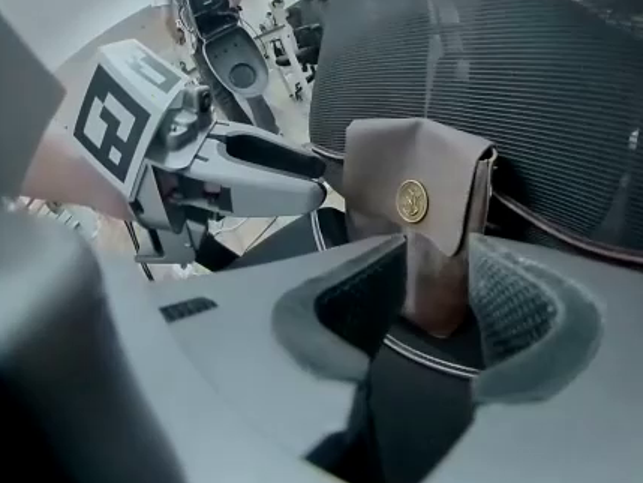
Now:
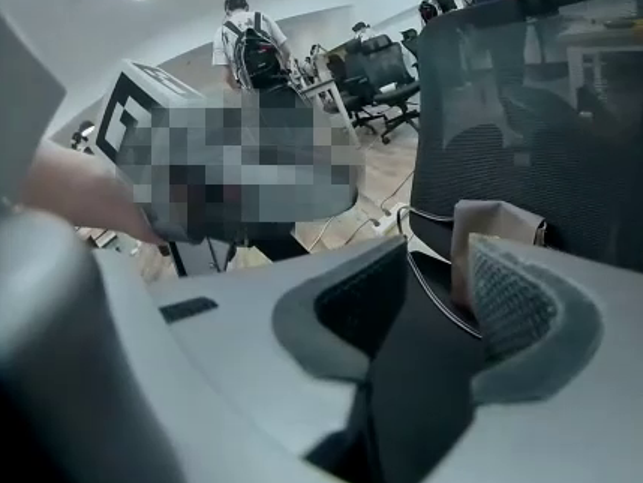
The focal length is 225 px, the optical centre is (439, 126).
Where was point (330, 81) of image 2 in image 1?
[285, 28]
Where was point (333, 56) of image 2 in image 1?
[293, 9]
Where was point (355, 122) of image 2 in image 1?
[310, 76]
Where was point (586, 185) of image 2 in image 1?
[573, 84]
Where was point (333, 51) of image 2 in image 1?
[294, 5]
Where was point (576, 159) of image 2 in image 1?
[551, 39]
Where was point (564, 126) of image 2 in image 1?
out of view
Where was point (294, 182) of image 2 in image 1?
moved
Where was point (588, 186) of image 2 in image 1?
[576, 87]
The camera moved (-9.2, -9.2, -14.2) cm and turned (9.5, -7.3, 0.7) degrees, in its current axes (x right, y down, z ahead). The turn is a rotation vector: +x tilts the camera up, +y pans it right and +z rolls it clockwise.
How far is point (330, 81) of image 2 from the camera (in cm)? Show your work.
Match in image 1: (285, 28)
Lens distortion: too large to triangulate
Estimated depth ≈ 196.4 cm
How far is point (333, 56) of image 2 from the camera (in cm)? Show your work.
Match in image 1: (293, 9)
Lens distortion: too large to triangulate
Estimated depth ≈ 483.2 cm
